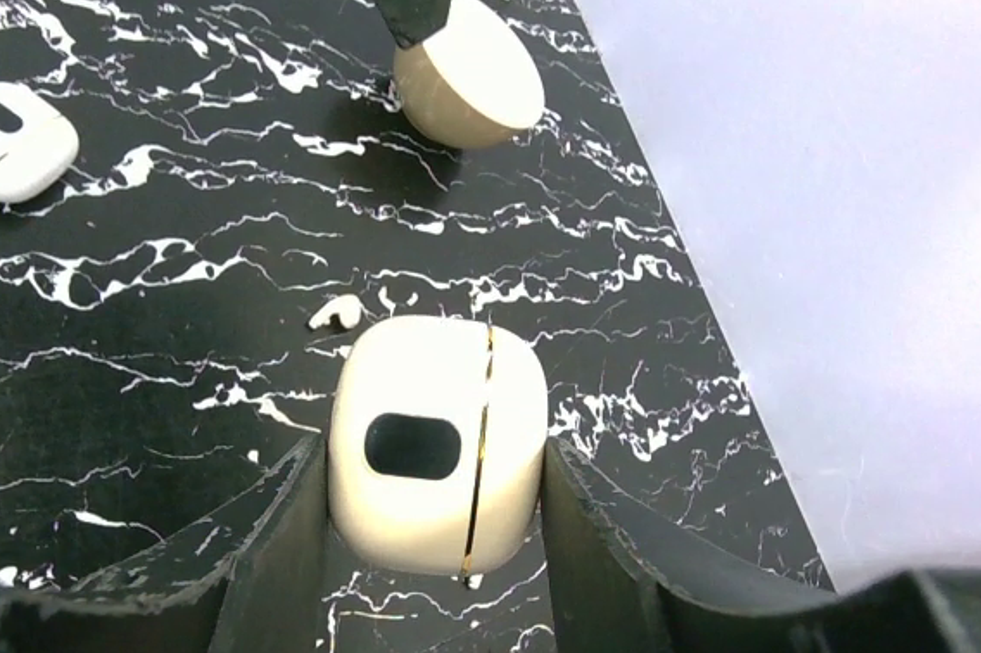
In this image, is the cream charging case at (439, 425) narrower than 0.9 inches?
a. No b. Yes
a.

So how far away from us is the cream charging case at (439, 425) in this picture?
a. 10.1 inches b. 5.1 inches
b.

